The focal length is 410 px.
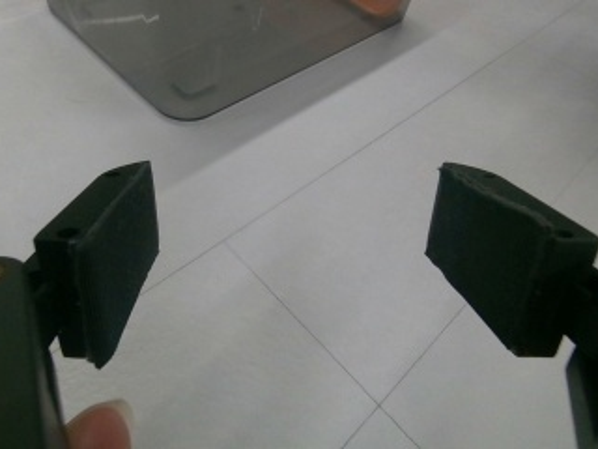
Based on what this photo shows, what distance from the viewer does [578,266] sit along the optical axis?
79 mm

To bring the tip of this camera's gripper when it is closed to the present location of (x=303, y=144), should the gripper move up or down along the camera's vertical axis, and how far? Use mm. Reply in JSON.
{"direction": "up", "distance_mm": 40}

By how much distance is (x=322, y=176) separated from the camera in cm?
21.7

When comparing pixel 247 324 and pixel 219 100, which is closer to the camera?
pixel 247 324

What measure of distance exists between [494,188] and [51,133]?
209 millimetres

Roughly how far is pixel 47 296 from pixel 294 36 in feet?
0.865

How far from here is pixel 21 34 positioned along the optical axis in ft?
0.801

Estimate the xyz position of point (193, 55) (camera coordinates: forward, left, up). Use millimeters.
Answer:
(257, 68, 109)

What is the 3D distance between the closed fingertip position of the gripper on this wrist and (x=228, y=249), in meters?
0.081

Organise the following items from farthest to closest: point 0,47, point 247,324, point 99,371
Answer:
point 0,47
point 247,324
point 99,371

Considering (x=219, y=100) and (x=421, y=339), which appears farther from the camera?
(x=219, y=100)

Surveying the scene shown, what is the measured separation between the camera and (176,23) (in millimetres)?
275

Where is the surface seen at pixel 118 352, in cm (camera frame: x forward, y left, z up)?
(14.8, 6.8, -4.8)

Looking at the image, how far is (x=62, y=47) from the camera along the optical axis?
0.799ft

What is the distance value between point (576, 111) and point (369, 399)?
25.7 centimetres

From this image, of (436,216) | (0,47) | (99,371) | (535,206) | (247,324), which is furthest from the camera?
(0,47)

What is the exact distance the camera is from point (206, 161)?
0.688 ft

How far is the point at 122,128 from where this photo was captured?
0.700ft

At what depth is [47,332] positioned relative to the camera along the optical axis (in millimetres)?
72

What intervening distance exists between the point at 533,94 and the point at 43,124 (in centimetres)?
31.5

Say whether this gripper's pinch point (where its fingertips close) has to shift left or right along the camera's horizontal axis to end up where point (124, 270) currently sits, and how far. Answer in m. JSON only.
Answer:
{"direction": "left", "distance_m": 0.035}

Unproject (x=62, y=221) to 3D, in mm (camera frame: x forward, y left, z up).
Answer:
(76, 47, 1)

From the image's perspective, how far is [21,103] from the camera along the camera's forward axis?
211 mm

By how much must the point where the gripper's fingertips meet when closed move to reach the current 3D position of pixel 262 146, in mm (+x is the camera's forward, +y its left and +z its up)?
(115, 17, 38)

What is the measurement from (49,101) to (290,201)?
5.77 inches

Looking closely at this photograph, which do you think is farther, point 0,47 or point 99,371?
point 0,47

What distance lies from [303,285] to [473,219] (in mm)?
95
